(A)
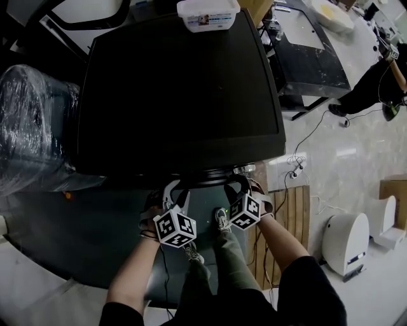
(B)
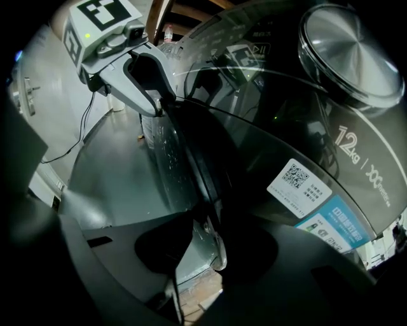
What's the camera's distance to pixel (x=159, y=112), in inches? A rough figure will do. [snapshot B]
5 inches.

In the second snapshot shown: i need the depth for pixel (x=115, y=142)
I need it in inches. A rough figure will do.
44 inches.

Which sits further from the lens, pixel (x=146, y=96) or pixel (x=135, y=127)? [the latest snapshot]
Pixel (x=135, y=127).

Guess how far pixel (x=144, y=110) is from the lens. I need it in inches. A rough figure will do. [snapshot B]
4 inches.

